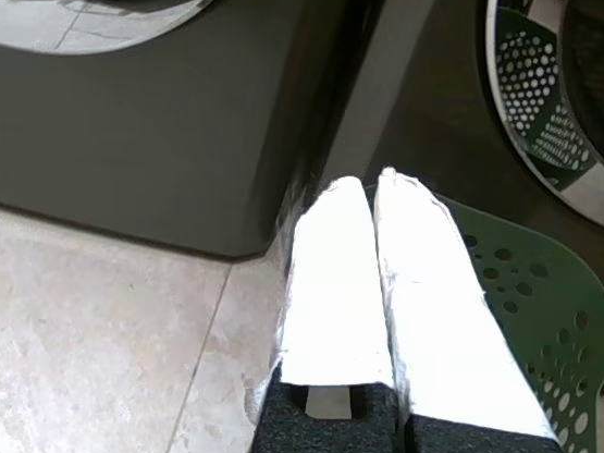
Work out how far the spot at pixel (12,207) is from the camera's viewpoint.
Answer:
95.2cm
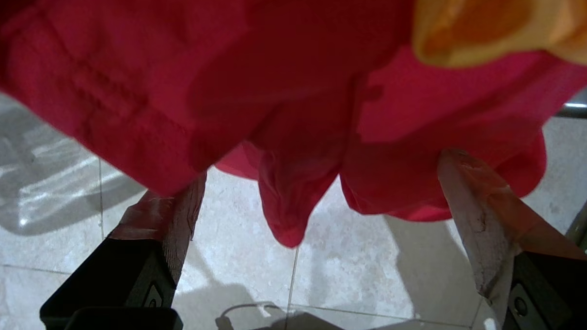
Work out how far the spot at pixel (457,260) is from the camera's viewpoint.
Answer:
51.7cm
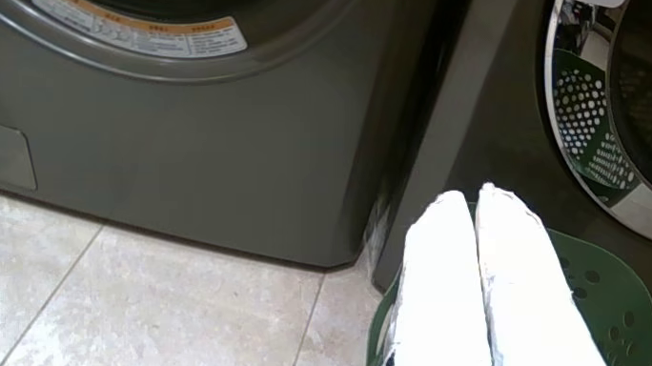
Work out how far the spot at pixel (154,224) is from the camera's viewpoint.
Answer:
94.8cm
